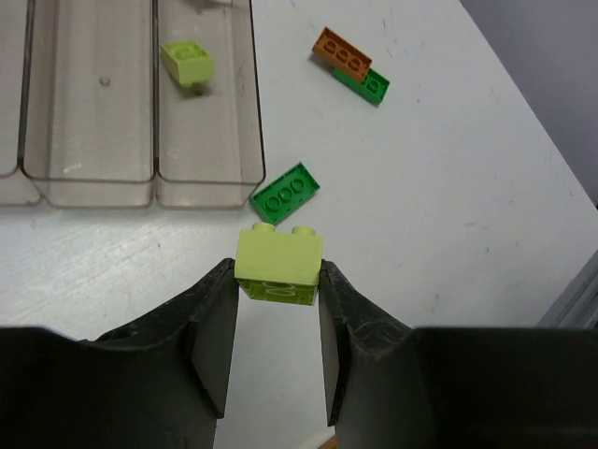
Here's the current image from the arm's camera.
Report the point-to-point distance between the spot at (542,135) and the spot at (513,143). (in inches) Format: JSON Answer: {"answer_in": 2.7}
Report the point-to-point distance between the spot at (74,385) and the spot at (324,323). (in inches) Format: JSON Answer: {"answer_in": 3.3}
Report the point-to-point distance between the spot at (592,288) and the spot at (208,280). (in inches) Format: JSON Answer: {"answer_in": 22.2}
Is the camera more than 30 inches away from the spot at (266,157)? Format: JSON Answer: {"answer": false}
